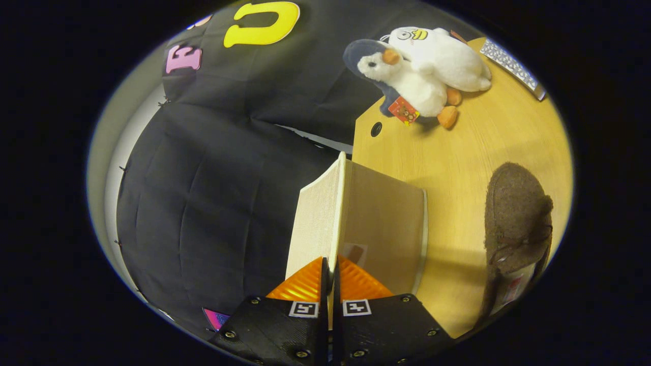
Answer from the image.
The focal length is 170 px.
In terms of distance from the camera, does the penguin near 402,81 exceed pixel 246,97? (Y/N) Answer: N.
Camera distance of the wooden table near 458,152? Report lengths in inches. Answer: 8.3 in.
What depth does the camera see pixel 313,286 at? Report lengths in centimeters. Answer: 9.1 cm.
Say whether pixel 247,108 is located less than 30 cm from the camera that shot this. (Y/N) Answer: N.
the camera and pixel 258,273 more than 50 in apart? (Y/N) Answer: N.
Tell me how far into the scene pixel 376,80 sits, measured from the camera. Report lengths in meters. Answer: 0.205 m.
